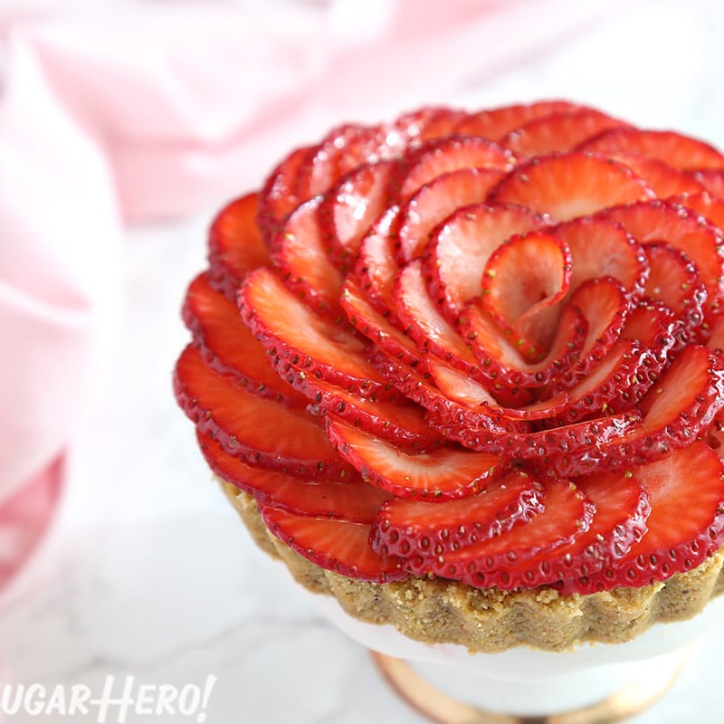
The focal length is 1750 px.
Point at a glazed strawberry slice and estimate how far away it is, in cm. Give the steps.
Pixel: (299, 490)
Endpoints: (207, 463), (378, 507)
Span in the image = sqrt((378 - 207)^2 + (507 - 463)^2) = 177 px
Actual span: about 2.9 cm
Distance = focal length * actual span / span in the image = 1750 * 2.9 / 177 = 28.7 cm
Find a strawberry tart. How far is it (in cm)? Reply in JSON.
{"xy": [522, 372], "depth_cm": 28.6}
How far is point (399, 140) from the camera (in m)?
0.327
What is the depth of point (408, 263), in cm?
29.4
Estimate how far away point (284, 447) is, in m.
0.285
